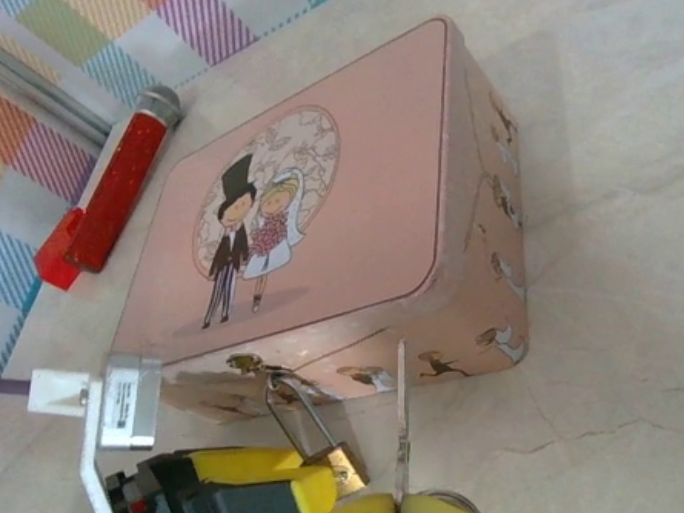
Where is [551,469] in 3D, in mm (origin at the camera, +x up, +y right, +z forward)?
(-95, 93, 256)

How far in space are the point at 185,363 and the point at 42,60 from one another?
69.6cm

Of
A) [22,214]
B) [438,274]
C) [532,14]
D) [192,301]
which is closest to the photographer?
[438,274]

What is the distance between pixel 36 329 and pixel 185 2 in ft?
1.355

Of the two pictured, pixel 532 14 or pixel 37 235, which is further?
pixel 37 235

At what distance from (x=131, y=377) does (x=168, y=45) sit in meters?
0.619

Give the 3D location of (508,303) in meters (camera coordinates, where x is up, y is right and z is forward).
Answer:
(-0.022, 0.079, 0.282)

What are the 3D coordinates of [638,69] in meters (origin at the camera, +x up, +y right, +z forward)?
(0.105, 0.167, 0.335)

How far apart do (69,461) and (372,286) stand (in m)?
0.399

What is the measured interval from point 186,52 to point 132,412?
62.5cm

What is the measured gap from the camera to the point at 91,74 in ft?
2.823

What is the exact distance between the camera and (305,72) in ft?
1.955

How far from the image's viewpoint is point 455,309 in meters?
0.254

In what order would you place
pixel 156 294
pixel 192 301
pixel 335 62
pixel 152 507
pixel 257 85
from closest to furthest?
pixel 152 507 → pixel 192 301 → pixel 156 294 → pixel 335 62 → pixel 257 85

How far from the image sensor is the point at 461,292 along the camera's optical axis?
0.251 meters

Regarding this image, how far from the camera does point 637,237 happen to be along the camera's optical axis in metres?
0.285

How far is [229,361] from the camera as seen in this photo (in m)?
0.316

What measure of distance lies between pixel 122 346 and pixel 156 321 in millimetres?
32

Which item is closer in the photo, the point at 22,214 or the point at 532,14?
the point at 532,14

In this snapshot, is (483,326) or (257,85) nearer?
(483,326)

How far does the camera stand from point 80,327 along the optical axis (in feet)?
2.098

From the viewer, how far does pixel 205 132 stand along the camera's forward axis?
2.221 ft

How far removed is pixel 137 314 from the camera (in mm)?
386
